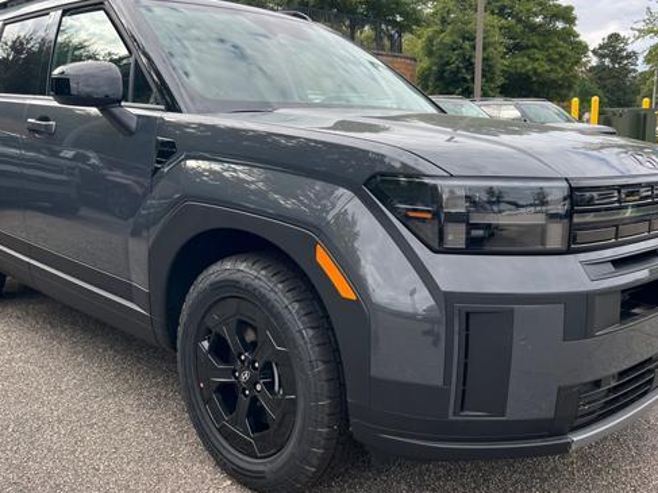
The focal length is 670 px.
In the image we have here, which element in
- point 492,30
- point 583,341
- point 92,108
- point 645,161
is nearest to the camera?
point 583,341

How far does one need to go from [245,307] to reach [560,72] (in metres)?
43.8

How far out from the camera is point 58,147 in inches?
120

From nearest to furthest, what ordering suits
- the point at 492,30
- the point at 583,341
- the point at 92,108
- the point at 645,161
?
the point at 583,341 → the point at 645,161 → the point at 92,108 → the point at 492,30

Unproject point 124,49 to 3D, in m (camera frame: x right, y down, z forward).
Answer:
(-0.86, -0.83, 2.82)

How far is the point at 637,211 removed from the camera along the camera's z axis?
205cm

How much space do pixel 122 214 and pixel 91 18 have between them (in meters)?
1.05

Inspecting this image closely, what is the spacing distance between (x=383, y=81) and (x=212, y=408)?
1919 millimetres

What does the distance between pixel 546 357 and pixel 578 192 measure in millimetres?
467

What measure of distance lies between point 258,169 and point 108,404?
149 cm

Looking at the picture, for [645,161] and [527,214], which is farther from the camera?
[645,161]

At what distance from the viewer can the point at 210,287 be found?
2.30 metres

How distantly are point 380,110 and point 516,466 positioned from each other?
1587 millimetres

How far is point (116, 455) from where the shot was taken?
256 centimetres

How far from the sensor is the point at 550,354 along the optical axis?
5.95 feet

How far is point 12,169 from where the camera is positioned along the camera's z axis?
11.4 feet

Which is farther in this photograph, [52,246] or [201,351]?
[52,246]

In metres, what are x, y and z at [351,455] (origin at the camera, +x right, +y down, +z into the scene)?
(0.09, 0.80, 2.57)

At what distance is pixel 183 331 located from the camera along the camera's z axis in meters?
2.46

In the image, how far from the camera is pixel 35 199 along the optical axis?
3.28 meters

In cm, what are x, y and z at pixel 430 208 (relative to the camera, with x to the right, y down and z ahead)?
(27, -10, 183)

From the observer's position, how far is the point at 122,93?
2.57 metres
